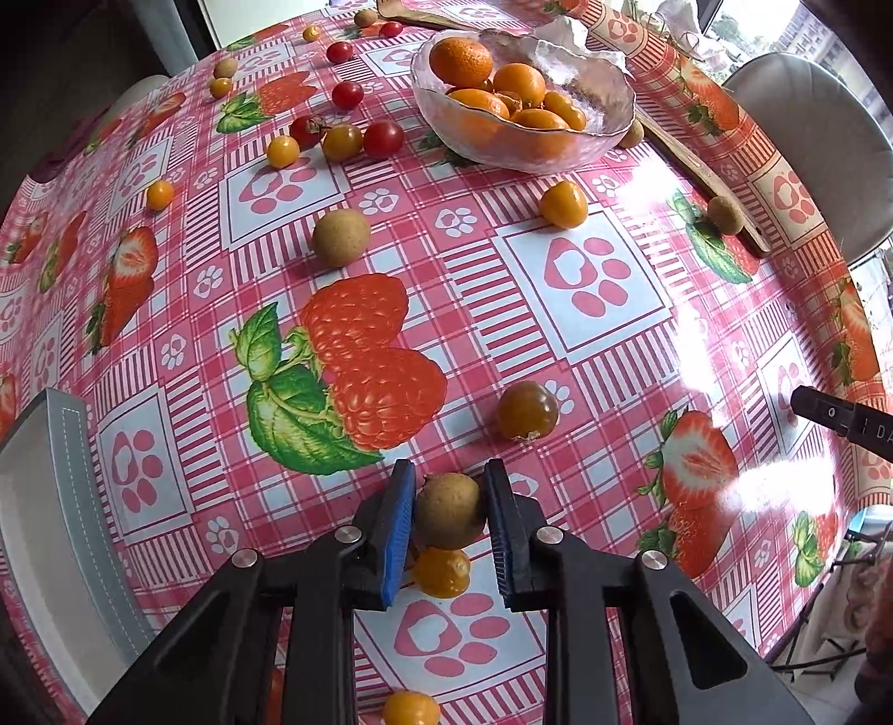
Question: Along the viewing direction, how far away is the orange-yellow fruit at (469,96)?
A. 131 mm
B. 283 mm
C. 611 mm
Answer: A

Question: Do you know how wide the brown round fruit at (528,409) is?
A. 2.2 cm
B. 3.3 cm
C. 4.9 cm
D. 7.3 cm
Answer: A

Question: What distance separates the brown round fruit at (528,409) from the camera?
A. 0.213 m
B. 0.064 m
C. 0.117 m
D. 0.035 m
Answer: C

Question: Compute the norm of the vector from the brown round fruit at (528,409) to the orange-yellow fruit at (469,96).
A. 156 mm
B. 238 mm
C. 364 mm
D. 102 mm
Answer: A

